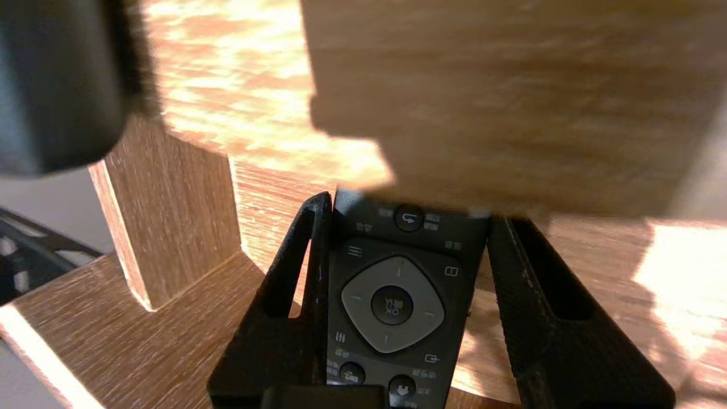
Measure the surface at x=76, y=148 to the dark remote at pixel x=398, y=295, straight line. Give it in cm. about 9.9 cm
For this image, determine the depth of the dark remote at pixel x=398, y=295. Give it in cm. about 10.5 cm
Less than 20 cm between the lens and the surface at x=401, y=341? yep
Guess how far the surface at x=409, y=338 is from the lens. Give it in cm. about 10.6 cm
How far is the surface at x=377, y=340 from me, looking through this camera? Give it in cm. about 10.8 cm
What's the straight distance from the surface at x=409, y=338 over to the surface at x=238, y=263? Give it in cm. about 15.1 cm
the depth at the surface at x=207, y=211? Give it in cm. about 20.0 cm
